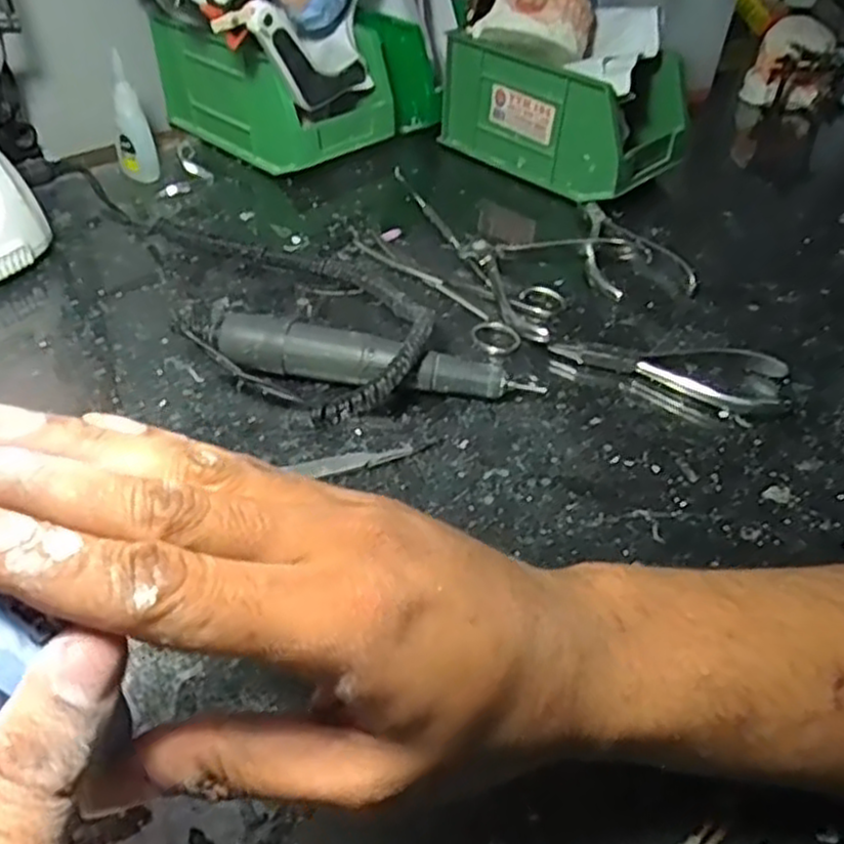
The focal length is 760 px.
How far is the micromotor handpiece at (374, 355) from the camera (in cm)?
39.1
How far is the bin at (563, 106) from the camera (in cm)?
59.4
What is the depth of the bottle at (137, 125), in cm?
53.7
